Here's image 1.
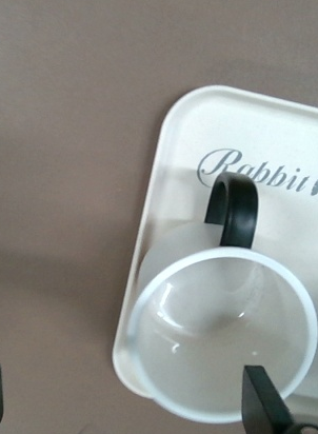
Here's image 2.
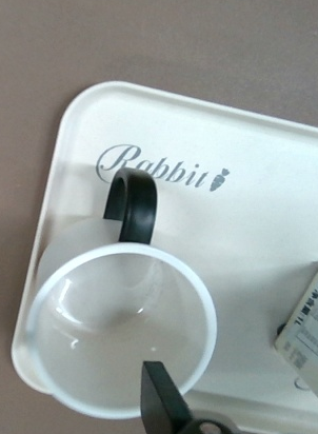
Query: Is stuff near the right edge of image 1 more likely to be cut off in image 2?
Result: No.
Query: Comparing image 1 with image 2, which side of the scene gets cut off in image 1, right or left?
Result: Right.
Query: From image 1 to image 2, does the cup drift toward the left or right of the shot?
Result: Left.
